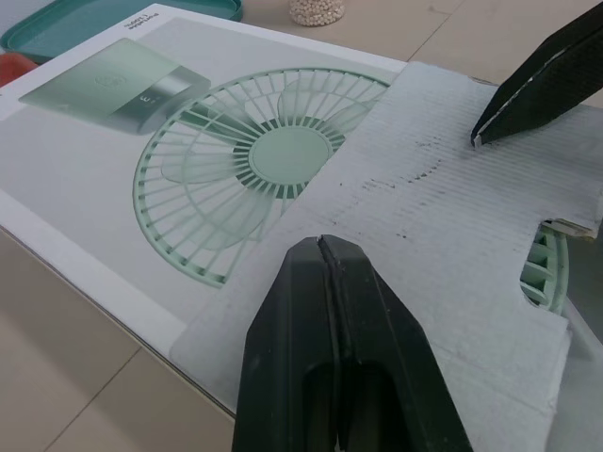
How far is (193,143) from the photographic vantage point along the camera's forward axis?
5.55 inches

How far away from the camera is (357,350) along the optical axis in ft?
0.197

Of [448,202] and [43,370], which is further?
[43,370]

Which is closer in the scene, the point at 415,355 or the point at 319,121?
the point at 415,355

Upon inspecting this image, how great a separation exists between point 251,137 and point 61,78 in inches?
4.31

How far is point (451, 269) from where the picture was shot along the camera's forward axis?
10.0 cm

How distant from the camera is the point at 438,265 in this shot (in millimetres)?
101

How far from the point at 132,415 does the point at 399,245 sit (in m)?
0.155

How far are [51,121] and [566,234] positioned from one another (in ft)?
0.651

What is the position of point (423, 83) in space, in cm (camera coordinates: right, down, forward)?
(5.0, -6.0, 15.1)

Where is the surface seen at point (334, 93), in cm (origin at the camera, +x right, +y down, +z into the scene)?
(1.3, -5.6, 15.3)

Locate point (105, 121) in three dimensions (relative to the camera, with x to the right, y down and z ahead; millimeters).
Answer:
(-81, -45, 153)

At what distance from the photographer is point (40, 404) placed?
0.186 m

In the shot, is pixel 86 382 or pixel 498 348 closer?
pixel 498 348

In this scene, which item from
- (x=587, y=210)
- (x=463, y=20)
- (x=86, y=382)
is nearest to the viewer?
(x=587, y=210)

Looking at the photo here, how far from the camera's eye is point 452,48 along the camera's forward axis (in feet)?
1.105

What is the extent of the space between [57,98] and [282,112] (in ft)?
0.345

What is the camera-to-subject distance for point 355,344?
6.1 centimetres

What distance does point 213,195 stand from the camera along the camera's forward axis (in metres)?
0.125

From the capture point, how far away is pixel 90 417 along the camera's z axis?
179mm

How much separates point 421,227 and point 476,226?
0.016 meters

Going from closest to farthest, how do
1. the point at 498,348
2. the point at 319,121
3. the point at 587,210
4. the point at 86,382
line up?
the point at 498,348 < the point at 587,210 < the point at 319,121 < the point at 86,382

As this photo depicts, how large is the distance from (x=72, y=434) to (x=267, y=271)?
150 mm
